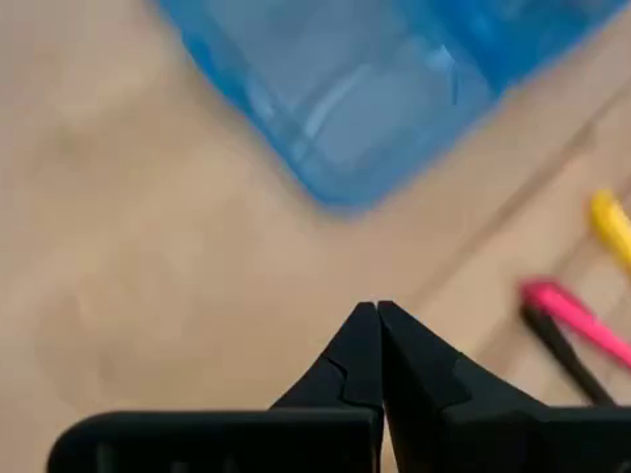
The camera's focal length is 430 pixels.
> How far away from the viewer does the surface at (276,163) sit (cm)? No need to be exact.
25 centimetres.
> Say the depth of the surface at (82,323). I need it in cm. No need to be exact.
21 centimetres.
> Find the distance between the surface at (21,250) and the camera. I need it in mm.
218 millimetres.
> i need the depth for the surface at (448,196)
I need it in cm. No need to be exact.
26 centimetres.
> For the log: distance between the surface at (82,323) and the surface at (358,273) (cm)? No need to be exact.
14 centimetres.
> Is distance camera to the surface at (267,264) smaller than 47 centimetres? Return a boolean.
True
